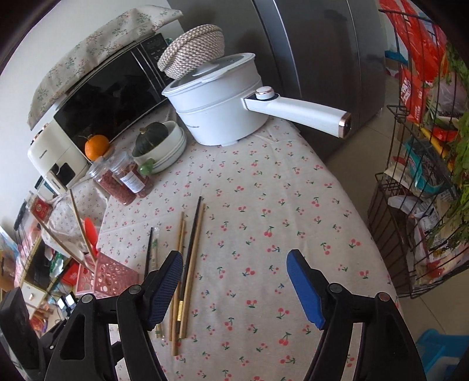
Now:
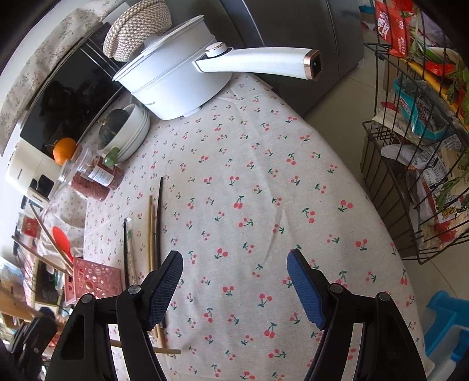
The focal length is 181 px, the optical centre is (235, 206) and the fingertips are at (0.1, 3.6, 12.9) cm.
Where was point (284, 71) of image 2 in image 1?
[321, 127]
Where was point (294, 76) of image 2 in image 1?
[328, 133]
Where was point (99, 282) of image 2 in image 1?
[118, 280]
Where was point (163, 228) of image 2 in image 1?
[195, 243]
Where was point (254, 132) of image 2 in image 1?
[287, 174]
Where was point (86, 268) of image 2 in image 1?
[107, 265]
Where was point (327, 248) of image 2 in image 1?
[337, 274]
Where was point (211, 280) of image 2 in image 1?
[236, 294]
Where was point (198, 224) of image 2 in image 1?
[229, 245]
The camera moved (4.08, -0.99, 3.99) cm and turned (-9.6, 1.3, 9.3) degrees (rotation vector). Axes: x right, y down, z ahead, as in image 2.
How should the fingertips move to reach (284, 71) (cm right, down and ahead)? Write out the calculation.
Same point in image 1: (321, 127)
Lens distortion: too large to triangulate
Depth ≈ 16.6 cm
Right of the camera ≈ 5.8 cm
Down from the camera ≈ -16.2 cm
Offset = (right, down, depth) - fingertips = (5.8, -16.2, 16.6) - (0.1, 3.6, 12.9) = (5.7, -19.8, 3.7) cm
Between the fingers? no
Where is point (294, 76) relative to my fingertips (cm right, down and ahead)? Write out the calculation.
Same point in image 1: (328, 133)
Lens distortion: too large to triangulate
Depth ≈ 16.9 cm
Right of the camera ≈ 7.0 cm
Down from the camera ≈ -15.7 cm
Offset = (right, down, depth) - fingertips = (7.0, -15.7, 16.9) - (0.1, 3.6, 12.9) = (6.9, -19.3, 4.0) cm
Between the fingers? no
